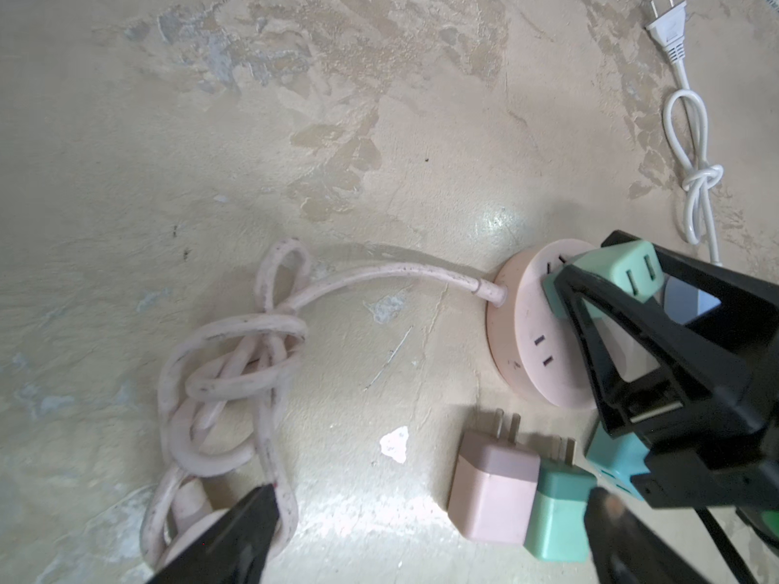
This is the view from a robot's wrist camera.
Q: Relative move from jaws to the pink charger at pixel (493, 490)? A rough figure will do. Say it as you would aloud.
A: Three centimetres right, eight centimetres down, five centimetres forward.
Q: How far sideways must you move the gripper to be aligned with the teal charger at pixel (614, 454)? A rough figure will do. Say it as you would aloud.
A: Twelve centimetres right.
